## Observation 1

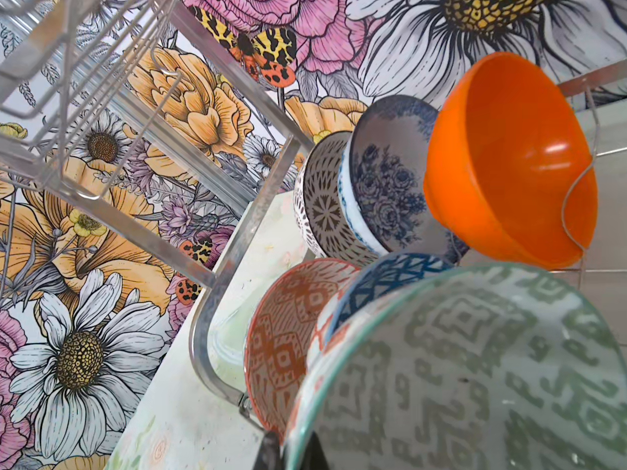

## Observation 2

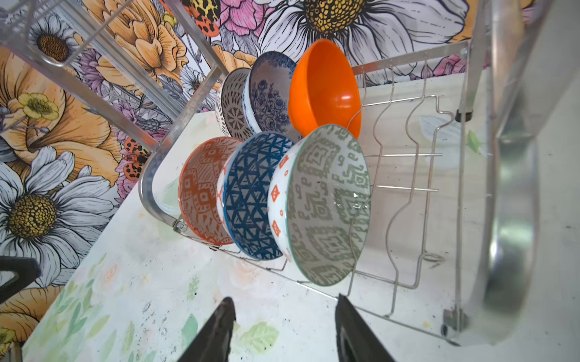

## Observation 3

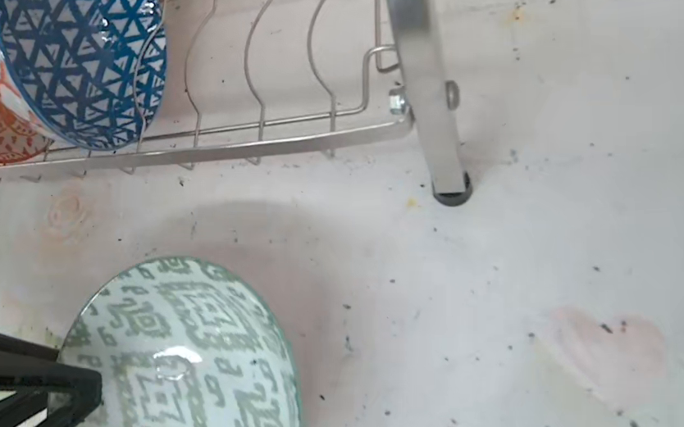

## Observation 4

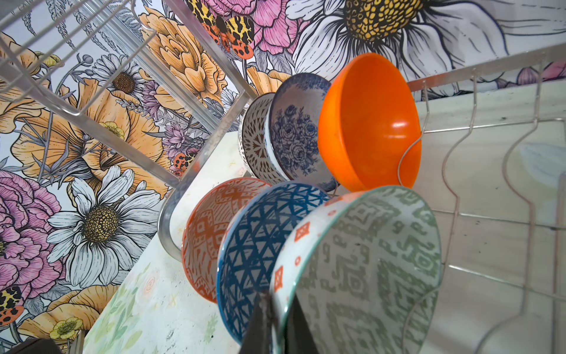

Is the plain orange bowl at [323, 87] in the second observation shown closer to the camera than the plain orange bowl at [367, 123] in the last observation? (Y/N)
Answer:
N
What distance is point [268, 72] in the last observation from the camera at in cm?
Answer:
~41.5 centimeters
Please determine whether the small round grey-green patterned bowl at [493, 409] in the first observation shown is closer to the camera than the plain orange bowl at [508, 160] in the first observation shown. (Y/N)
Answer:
Y
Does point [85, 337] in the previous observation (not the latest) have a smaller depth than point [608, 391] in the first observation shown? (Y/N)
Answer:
N
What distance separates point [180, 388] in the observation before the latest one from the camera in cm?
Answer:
~27.1 centimeters
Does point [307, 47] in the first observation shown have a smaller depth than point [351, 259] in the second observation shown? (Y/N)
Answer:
N
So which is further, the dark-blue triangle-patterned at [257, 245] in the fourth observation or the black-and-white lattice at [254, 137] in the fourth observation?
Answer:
the black-and-white lattice
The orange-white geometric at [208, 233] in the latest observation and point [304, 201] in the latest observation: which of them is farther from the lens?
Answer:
the orange-white geometric at [208, 233] in the latest observation
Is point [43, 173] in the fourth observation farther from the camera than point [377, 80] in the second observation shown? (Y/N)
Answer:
Y
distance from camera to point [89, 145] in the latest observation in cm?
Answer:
~55.6 centimeters
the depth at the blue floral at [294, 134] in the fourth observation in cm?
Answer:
~24.8 centimeters
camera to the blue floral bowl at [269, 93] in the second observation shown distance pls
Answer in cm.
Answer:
~29.8 centimeters
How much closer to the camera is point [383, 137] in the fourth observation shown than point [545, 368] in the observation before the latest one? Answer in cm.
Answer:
6.2 centimeters
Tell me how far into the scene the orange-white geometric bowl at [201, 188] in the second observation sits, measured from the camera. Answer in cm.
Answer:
~25.7 centimeters
